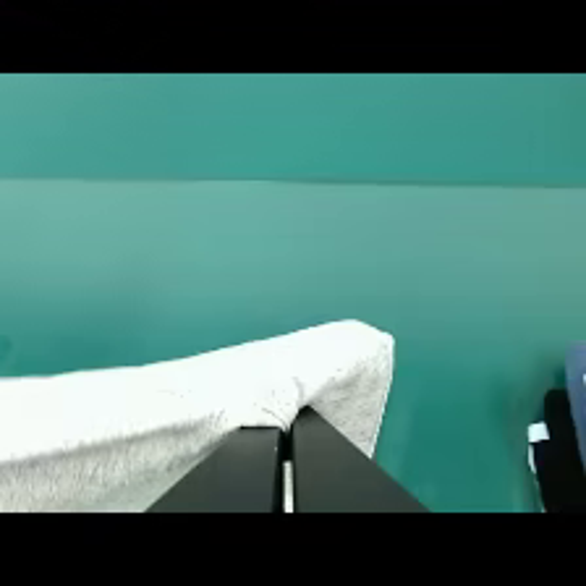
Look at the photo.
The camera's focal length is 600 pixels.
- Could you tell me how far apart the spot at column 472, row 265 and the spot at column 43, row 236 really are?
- 54.2 centimeters.
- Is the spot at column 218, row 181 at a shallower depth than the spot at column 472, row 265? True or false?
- False.
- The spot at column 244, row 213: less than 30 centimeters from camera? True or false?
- False.
